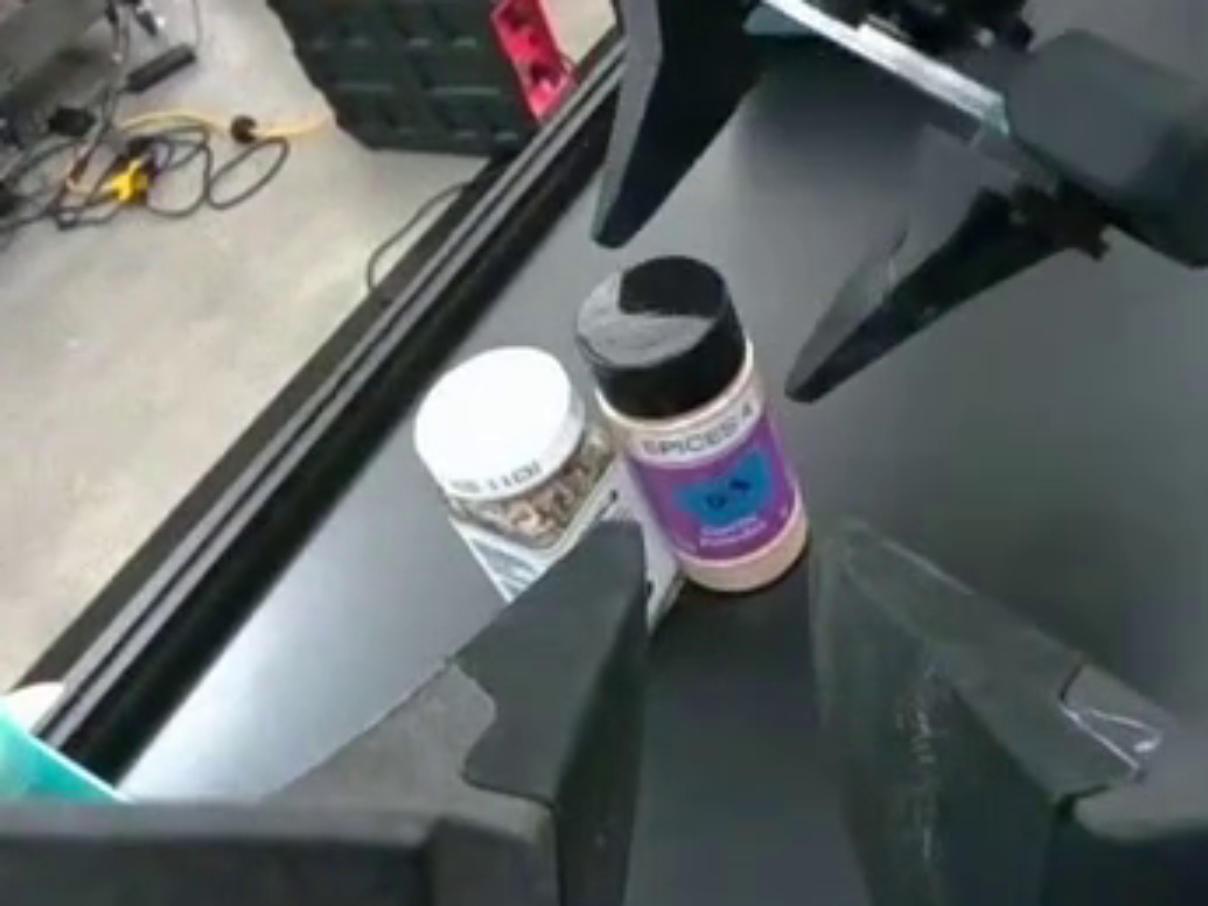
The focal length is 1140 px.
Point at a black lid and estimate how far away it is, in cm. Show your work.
Pixel: (660, 323)
Opposite edges: (632, 266), (691, 412)
Apparent span = √((691 − 632)² + (412 − 266)²) = 157 px
Physical span ≈ 4.4 cm
Depth = focal length × physical span / apparent span = 1140 × 4.4 / 157 = 31.9 cm
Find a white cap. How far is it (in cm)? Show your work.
Pixel: (502, 411)
Opposite edges: (426, 460), (573, 387)
Apparent span = √((573 − 426)² + (460 − 387)²) = 164 px
Physical span ≈ 4.4 cm
Depth = focal length × physical span / apparent span = 1140 × 4.4 / 164 = 30.6 cm
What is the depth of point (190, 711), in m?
0.40
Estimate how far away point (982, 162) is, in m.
0.24
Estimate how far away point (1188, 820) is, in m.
0.05
